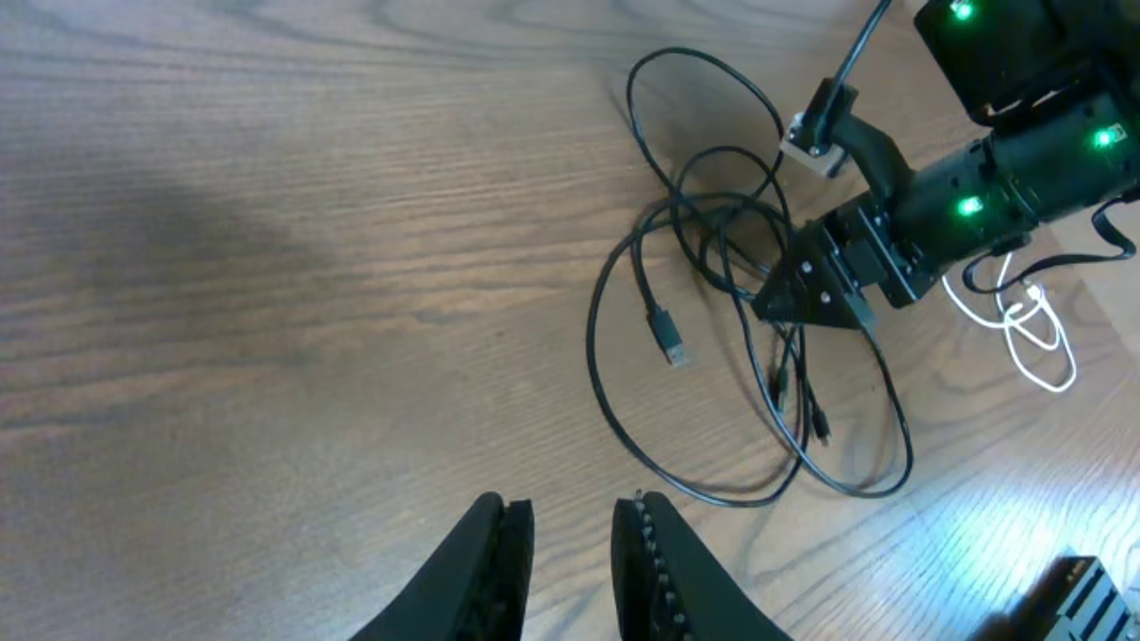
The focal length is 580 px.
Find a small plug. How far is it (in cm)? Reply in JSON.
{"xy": [667, 335], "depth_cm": 42.3}
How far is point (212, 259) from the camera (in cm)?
31.6
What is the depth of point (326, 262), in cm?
34.3
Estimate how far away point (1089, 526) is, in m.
0.569
